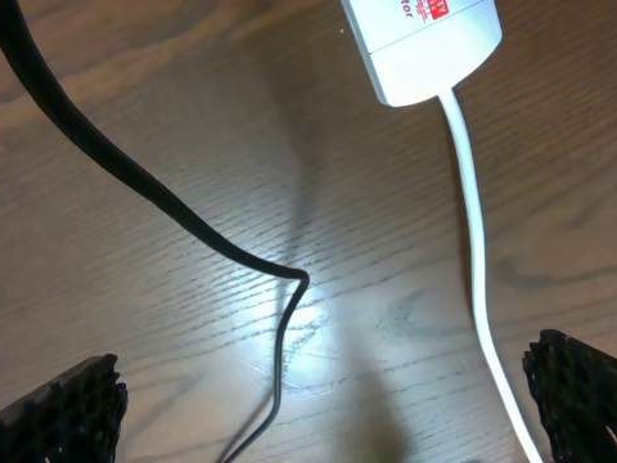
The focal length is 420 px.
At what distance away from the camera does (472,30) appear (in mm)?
190

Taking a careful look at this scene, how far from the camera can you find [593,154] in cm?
24.1

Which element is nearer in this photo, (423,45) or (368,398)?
(423,45)

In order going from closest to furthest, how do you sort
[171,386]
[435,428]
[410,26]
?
[410,26] → [171,386] → [435,428]

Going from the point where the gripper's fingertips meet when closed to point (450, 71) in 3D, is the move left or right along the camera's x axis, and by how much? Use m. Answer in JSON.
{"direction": "right", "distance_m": 0.068}

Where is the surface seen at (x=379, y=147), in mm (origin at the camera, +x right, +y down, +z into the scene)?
(40, -47, 235)

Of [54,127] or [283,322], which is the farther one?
[283,322]

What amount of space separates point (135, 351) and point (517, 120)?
0.275 meters

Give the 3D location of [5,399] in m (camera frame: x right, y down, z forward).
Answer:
(-0.209, 0.116, 0.285)

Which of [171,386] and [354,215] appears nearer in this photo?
[354,215]

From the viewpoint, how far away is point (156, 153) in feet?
0.758

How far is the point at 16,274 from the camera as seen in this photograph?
253mm

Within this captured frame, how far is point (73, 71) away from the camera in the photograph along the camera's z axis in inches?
8.45

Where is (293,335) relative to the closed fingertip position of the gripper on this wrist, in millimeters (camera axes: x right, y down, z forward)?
(-10, 34, 180)

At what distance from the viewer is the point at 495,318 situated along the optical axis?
0.277 meters

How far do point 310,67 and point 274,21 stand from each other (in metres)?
0.029

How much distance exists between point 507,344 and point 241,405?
0.621 ft

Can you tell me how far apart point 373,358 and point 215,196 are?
0.496 ft

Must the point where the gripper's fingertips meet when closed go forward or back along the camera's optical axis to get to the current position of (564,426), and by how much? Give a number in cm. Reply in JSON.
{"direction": "back", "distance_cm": 2.0}

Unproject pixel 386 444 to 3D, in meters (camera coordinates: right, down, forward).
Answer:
(0.058, 0.159, 0.311)

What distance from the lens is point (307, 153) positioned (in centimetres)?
23.5

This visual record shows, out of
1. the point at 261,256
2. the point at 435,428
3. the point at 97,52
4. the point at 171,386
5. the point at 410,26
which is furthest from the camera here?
the point at 435,428

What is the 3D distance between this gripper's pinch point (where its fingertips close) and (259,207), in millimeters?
160

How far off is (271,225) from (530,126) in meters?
0.158

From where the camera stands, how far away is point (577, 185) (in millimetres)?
247

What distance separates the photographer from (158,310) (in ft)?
0.872

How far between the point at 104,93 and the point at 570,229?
0.924 feet
